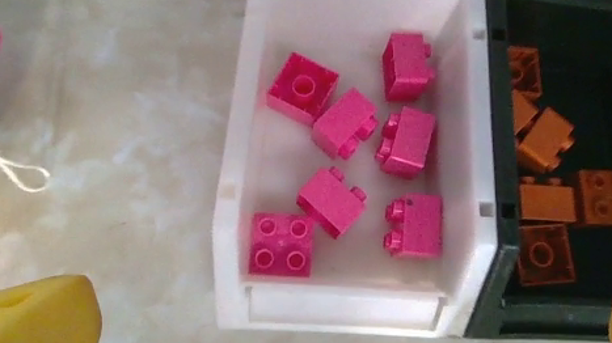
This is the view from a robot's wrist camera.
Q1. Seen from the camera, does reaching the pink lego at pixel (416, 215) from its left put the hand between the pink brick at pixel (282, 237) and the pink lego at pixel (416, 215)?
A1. Yes.

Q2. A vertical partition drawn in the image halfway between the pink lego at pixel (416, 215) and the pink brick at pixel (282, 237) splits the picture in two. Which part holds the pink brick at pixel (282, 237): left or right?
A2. Left.

